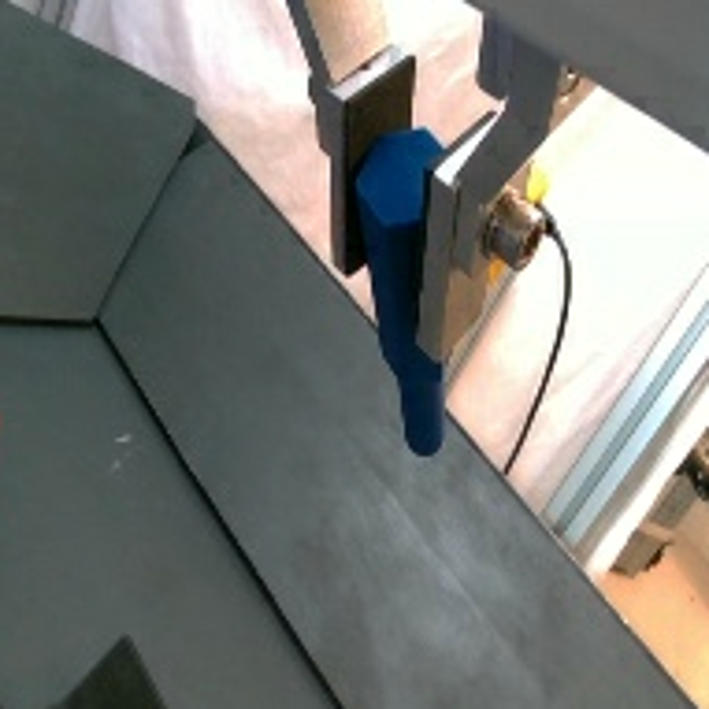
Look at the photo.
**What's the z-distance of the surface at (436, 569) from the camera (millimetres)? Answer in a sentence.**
The depth of the surface at (436, 569) is 470mm.

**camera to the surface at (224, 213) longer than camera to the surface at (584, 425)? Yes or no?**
Yes

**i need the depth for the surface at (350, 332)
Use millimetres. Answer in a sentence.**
The surface at (350, 332) appears at a camera distance of 566mm.

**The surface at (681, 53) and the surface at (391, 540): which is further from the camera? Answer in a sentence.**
Comparing the surface at (681, 53) with the surface at (391, 540), the object at greater depth is the surface at (391, 540).

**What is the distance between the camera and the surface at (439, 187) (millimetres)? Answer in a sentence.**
Along the camera's viewing axis, the surface at (439, 187) is 113mm out.

